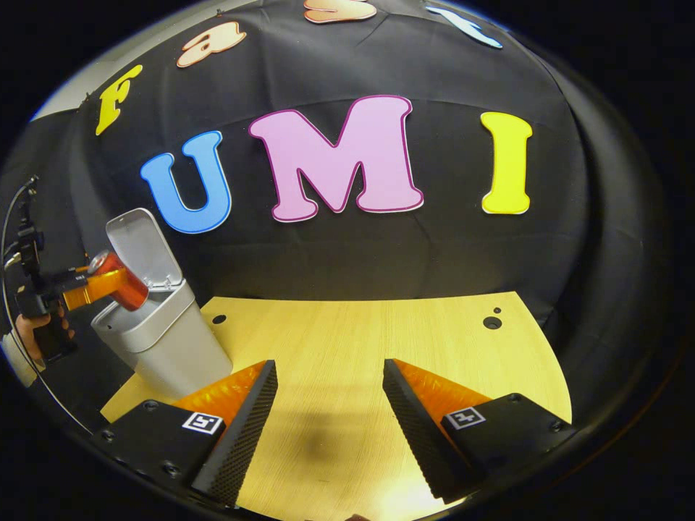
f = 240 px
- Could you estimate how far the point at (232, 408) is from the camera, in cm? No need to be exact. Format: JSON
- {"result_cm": 8}
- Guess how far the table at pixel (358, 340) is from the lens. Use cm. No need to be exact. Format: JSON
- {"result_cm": 55}
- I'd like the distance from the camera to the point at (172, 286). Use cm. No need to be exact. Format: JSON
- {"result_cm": 37}
